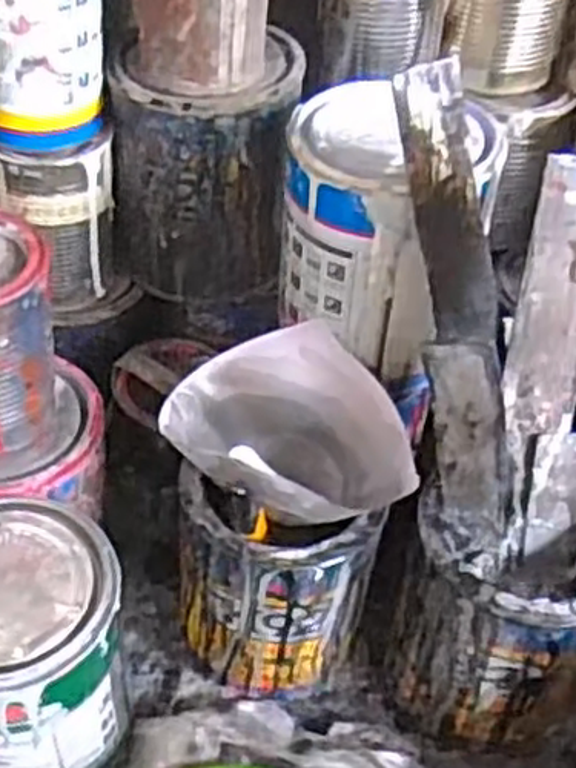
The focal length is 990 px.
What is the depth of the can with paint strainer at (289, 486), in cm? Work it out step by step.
Endpoints: (289, 326), (287, 692)
Actual size ≈ 19.7 cm
Size in pixels = √((289 - 287)² + (692 - 326)²) = 366 px
Distance = focal length × actual size / size in pixels = 990 × 19.7 / 366 = 53.3 cm
